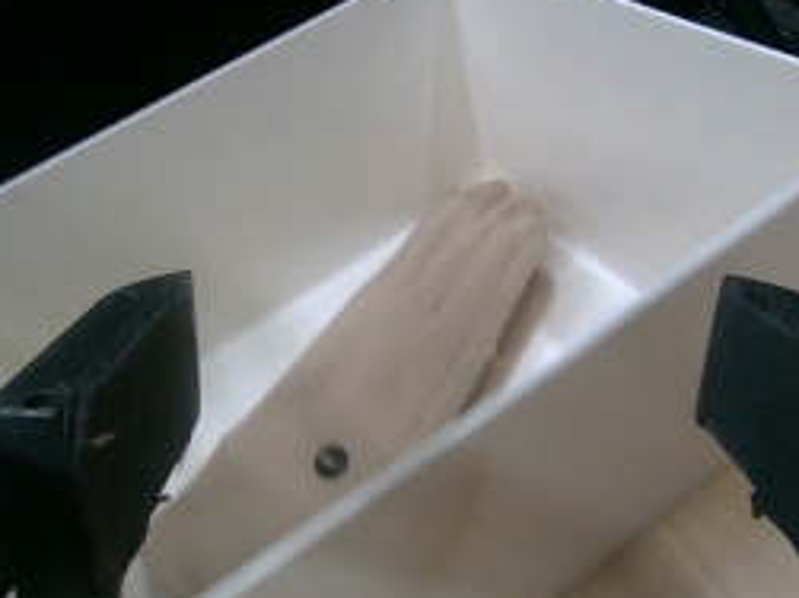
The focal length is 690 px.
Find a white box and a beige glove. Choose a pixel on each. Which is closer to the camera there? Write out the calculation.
White box: at (689, 144), depth ≈ 25.4 cm
Beige glove: at (380, 383), depth ≈ 32.2 cm
Comparison: 25.4 < 32.2
Answer: white box
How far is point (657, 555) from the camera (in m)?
0.258
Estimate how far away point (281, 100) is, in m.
0.323
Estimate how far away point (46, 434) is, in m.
0.056
